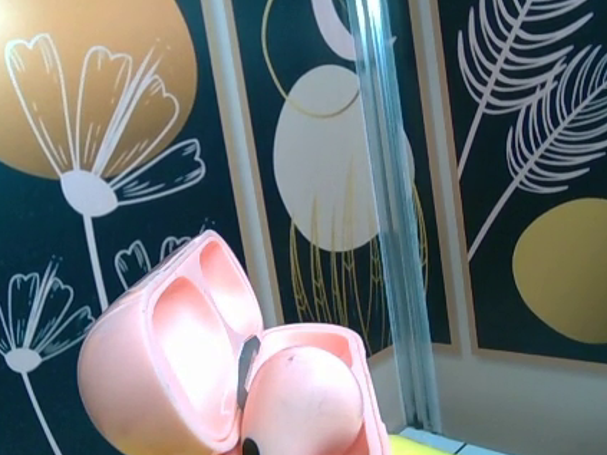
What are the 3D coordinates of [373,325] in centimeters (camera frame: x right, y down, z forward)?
(10.3, 14.4, 82.9)

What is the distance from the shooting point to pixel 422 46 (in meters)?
0.776

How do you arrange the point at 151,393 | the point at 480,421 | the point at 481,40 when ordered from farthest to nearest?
the point at 480,421 → the point at 481,40 → the point at 151,393

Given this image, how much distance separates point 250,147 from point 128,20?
0.189m

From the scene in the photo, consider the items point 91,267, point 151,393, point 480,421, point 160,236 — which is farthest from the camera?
point 480,421

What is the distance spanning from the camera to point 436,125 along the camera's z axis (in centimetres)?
78.3

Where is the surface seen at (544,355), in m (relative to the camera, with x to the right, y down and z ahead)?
(0.316, 0.167, 0.735)

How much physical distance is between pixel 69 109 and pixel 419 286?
541 mm

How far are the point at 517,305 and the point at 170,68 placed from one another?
525mm

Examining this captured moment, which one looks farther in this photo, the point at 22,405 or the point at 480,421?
the point at 480,421

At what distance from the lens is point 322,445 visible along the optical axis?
6.6cm

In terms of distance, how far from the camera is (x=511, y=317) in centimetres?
76.0

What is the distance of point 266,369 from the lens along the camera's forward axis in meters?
0.071

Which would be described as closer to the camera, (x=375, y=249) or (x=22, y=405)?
(x=22, y=405)

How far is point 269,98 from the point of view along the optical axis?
69.7 centimetres

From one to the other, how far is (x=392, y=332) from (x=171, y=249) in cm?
40.6

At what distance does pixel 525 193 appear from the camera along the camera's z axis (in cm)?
71.5

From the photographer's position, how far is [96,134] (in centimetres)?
54.2

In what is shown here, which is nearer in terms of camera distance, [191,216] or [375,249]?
[191,216]

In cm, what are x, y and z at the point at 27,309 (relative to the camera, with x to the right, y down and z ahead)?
(-24.2, 7.2, 49.1)

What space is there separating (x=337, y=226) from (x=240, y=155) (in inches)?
7.28

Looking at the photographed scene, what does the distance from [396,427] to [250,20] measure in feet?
1.991

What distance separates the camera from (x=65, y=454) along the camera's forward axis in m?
0.508
